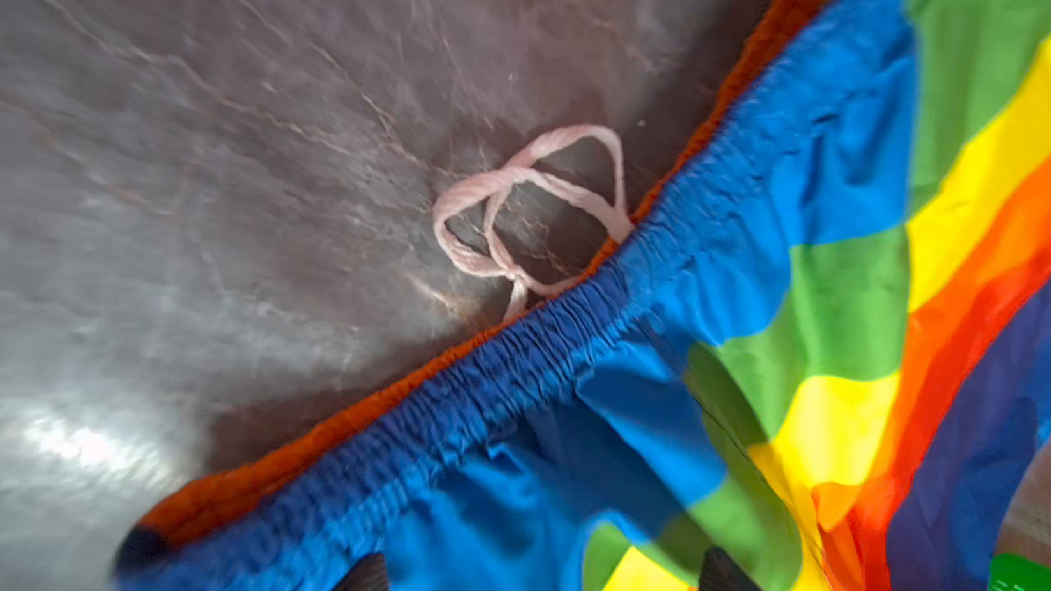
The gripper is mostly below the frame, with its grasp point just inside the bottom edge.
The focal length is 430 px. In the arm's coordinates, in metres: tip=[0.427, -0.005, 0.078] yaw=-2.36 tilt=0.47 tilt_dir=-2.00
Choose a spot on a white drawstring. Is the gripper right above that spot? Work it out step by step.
White drawstring: at (494, 184)
Going straight down, the gripper lands at: (480, 468)
Offset right in the picture ≈ 0.015 m
Offset up in the picture ≈ 0.076 m
Picture right, in the arm's axes = (cos(yaw), sin(yaw)) = (cos(-2.36), sin(-2.36)) = (-0.710, -0.704)
Picture up, in the arm's axes = (-sin(yaw), cos(yaw)) = (0.704, -0.710)
Move = offset right · picture right + offset up · picture up = 0.015 · (-0.710, -0.704) + 0.076 · (0.704, -0.710) = (0.043, -0.065) m
Goal = tip + move = (0.427, -0.005) + (0.043, -0.065) = (0.470, -0.070) m
Distance to move = √(0.043² + (-0.065)²) = 0.078 m
Lined up (within 0.02 m)? 0.078 ≥ 0.02, so no
